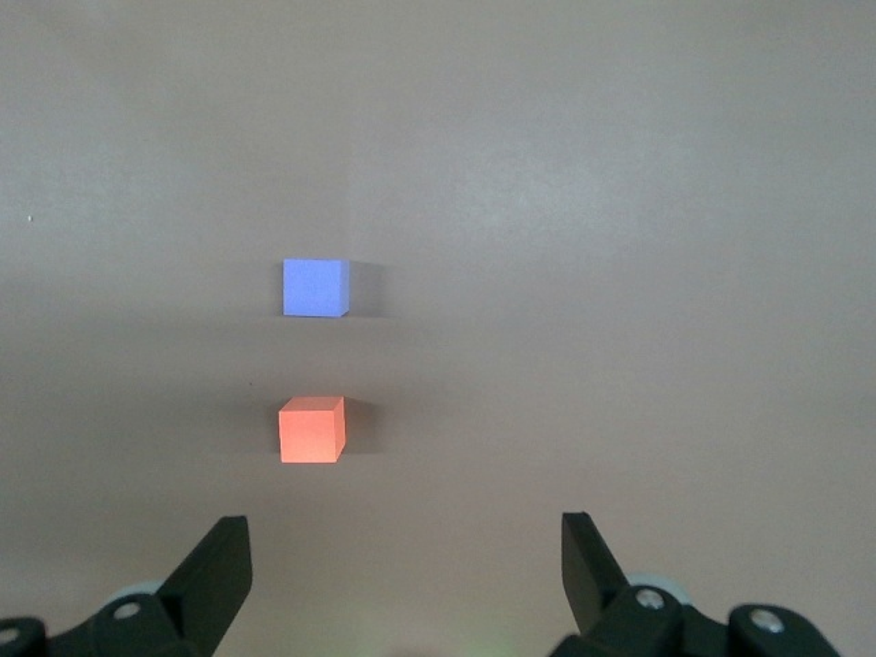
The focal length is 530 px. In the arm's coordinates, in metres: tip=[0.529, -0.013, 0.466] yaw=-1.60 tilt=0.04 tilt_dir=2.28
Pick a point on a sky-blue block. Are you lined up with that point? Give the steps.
Sky-blue block: pixel (315, 284)
Where the gripper would land: (439, 325)
Error right in the image ≈ -0.129 m
Error up in the image ≈ 0.054 m
Image right, in the arm's axes = (cos(yaw), sin(yaw)) = (cos(-1.60), sin(-1.60)) = (-0.029, -1.000)
Image up, in the arm's axes = (-sin(yaw), cos(yaw)) = (1.000, -0.029)
Move = error right × image right + error up × image up = -0.129 × (-0.029, -1.000) + 0.054 × (1.000, -0.029) = (0.058, 0.127) m
New position = tip + move = (0.529, -0.013) + (0.058, 0.127) = (0.587, 0.114) m
Length of the move = √(0.058² + 0.127²) = 0.140 m
Lined up (within 0.02 m)? 0.140 ≥ 0.02, so no
